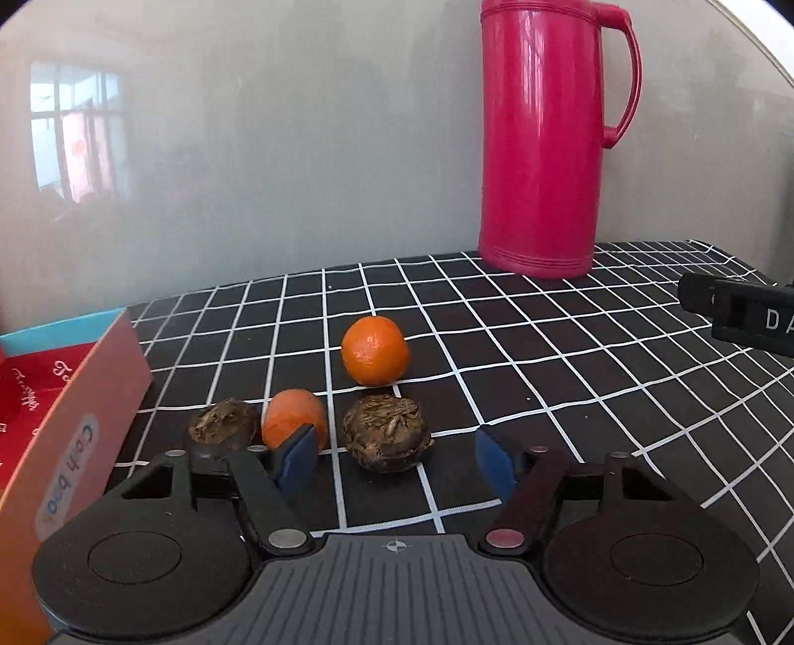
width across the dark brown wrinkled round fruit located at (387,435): 3.8 cm
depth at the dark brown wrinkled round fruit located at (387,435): 15.8 cm
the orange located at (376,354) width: 3.7 cm
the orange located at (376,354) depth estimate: 20.5 cm
